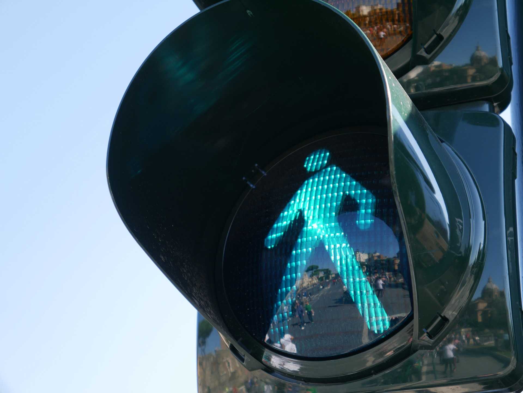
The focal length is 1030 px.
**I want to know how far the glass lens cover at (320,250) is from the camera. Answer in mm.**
Roughly 896 mm from the viewpoint.

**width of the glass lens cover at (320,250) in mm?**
Just about 198 mm.

